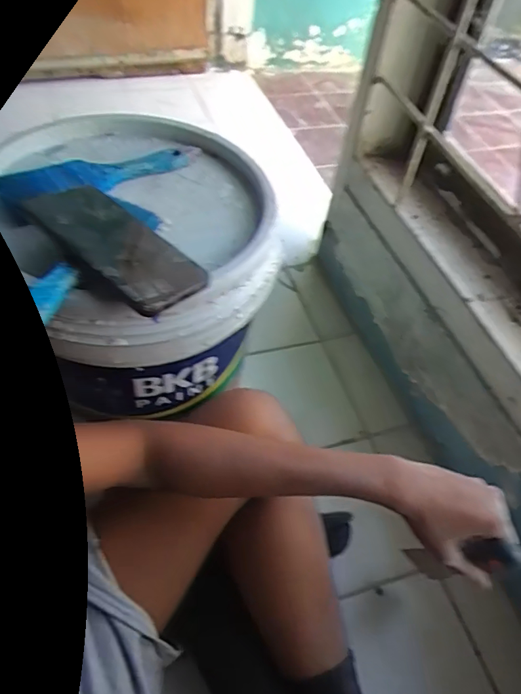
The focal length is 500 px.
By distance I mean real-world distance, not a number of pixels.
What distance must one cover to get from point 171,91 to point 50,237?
1.203 metres

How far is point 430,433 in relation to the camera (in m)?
0.789

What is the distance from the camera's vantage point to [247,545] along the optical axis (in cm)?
53.5

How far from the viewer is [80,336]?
0.417 metres

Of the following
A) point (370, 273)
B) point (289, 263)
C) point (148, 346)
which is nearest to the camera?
point (148, 346)

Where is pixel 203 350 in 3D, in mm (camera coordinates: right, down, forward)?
(-55, 3, 478)

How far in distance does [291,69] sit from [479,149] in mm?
657

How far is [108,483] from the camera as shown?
450mm

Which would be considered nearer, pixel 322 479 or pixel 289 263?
pixel 322 479

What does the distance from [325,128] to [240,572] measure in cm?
129.3

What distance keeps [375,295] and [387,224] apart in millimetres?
128

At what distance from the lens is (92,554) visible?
47.0cm

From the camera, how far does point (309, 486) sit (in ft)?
1.537

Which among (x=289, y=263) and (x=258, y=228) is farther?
(x=289, y=263)

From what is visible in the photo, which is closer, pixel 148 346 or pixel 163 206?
pixel 148 346

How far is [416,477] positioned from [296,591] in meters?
0.179

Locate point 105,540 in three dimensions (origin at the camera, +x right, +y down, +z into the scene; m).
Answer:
(-0.151, 0.190, 0.489)

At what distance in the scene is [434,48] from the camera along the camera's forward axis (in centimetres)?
70.1

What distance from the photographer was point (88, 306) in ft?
1.319

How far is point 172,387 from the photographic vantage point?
517mm

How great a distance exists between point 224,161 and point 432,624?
0.616 metres

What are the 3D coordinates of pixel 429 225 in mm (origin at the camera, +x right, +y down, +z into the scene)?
(249, -178, 735)

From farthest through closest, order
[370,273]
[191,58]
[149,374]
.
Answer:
[191,58]
[370,273]
[149,374]
